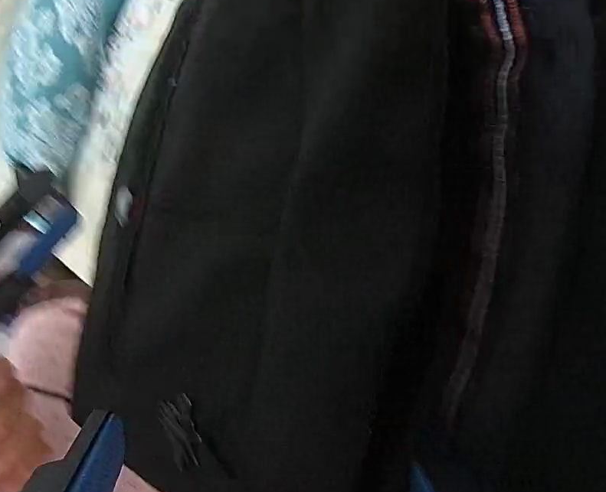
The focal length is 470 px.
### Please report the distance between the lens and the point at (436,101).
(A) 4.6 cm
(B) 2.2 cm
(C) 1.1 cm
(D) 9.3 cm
D

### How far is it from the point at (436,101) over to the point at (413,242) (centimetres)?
3.0 cm

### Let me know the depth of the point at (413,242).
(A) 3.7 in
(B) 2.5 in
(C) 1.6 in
A

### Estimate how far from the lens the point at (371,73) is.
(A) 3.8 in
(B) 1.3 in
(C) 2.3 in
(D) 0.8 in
A

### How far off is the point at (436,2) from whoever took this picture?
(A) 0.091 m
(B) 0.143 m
A

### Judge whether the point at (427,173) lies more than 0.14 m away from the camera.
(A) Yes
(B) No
B

